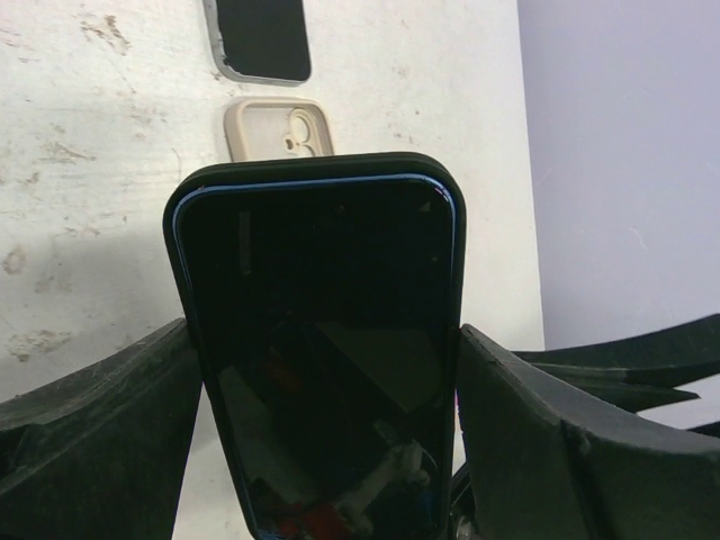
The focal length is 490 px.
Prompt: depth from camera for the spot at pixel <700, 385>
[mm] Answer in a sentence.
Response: Along the camera's viewing axis, the spot at pixel <700, 385> is 656 mm out.

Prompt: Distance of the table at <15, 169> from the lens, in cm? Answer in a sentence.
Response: From the lens, the table at <15, 169> is about 17.5 cm away.

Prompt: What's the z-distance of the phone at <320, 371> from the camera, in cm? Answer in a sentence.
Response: In this image, the depth of the phone at <320, 371> is roughly 14.0 cm.

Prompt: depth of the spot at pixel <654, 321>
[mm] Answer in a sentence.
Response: The distance from the camera to the spot at pixel <654, 321> is 674 mm.

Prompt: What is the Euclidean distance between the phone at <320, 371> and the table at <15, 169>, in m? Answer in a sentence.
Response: The actual distance between the phone at <320, 371> and the table at <15, 169> is close to 0.139 m.

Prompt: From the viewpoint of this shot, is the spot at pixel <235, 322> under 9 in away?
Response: yes

